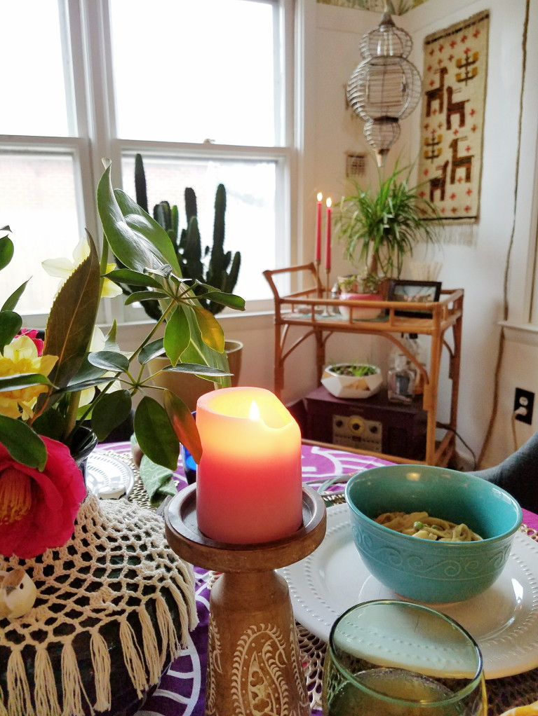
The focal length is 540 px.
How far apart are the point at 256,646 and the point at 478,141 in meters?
2.10

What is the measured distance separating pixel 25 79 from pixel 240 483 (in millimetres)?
2055

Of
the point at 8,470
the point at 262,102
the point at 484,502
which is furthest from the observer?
the point at 262,102

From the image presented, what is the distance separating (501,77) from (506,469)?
156cm

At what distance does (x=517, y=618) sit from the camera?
0.53 m

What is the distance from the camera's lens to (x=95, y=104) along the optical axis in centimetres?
193

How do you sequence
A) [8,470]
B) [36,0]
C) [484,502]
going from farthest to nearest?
[36,0]
[484,502]
[8,470]

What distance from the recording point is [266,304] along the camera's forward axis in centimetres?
240

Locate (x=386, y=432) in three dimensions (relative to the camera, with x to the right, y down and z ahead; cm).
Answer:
(43, 27, 195)

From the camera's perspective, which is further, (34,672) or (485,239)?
(485,239)

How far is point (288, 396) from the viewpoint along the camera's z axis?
96.3 inches

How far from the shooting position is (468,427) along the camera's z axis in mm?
2231

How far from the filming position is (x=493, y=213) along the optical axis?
6.54 feet

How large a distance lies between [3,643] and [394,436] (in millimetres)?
1704

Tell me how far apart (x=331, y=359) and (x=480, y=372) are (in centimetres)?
65

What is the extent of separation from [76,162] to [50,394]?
1874 millimetres

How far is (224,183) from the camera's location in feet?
7.43

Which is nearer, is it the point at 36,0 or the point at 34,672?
the point at 34,672

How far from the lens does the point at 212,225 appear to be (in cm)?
229

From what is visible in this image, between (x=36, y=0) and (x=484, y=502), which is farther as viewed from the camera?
(x=36, y=0)

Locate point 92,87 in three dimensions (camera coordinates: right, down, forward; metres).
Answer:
(-0.63, -0.96, 1.91)

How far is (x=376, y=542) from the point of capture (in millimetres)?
515

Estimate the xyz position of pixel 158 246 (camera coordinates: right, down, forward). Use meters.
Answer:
(-0.08, -0.08, 0.41)
